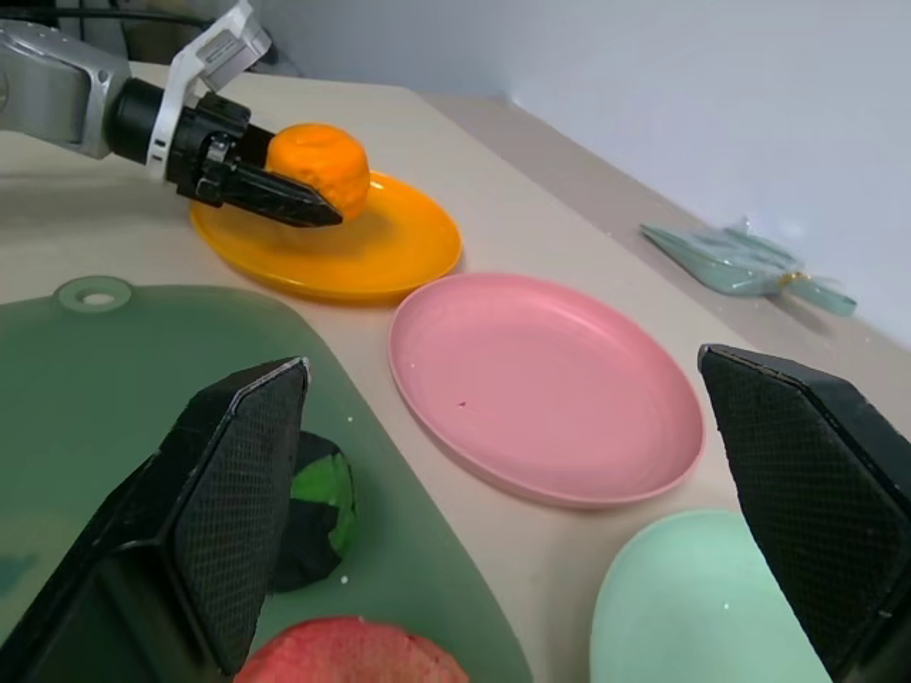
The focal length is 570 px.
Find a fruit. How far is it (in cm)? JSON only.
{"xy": [318, 155], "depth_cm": 35.7}
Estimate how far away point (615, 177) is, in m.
0.724
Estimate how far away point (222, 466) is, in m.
0.067
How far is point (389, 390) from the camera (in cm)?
31.9
